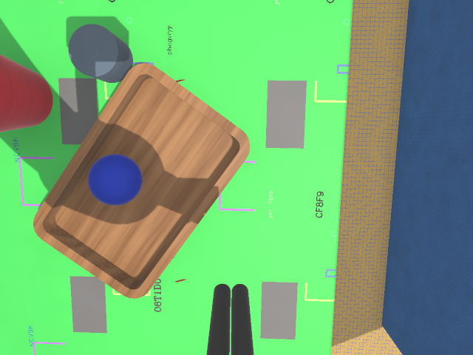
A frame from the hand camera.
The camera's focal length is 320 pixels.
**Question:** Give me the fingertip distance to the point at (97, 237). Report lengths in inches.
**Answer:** Close to 6.3 in.

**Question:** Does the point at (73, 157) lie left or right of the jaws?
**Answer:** Left, I think.

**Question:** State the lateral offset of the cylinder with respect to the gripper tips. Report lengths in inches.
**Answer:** Should be 3.7 in left.

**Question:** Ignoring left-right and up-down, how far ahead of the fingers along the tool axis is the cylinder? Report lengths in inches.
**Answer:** The cylinder is 3.4 in ahead.

